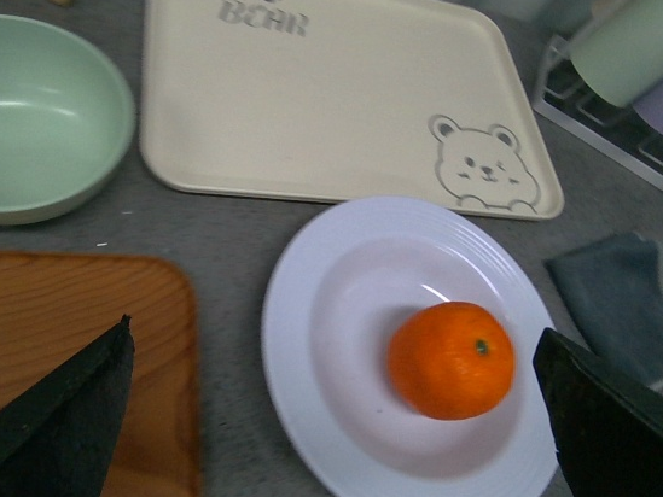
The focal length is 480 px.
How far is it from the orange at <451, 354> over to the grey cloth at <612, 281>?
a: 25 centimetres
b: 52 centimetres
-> a
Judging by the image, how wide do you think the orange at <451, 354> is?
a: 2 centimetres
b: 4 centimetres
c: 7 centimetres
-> c
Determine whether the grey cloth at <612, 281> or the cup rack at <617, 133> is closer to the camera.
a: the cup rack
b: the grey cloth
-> b
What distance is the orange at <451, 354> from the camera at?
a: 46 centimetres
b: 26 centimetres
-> b
